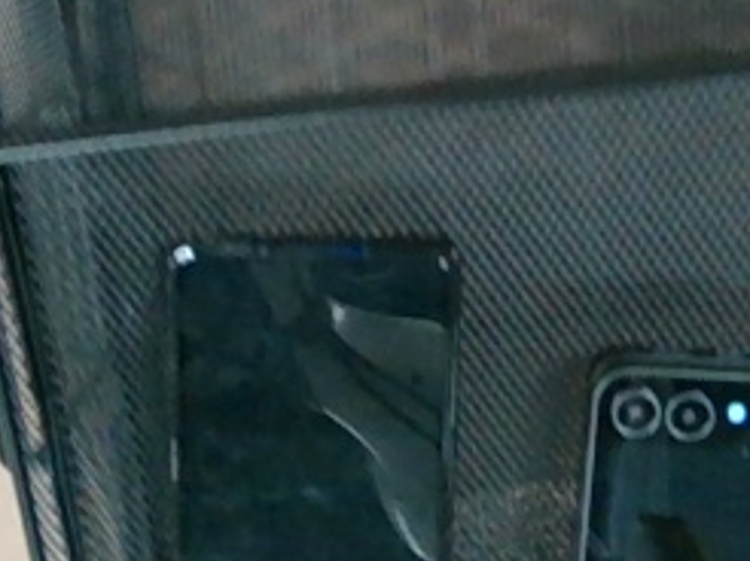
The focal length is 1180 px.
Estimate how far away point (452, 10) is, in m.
0.407
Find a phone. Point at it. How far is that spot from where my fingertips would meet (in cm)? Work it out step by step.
Where the fingertips would meet: at (293, 544), depth ≈ 16.4 cm
Phone: at (318, 346), depth ≈ 29.4 cm
Ahead = object depth − fingertip depth = 29.4 − 16.4 = 13.0 cm
Right of the fingertips ≈ -0.2 cm
Down from the fingertips ≈ -0.2 cm
Straight-line distance = √(ahead² + right² + down²) = √(13.0² + (-0.2)² + (-0.2)²) = 13.0 cm
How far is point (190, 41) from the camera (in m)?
0.410
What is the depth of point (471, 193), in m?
0.294
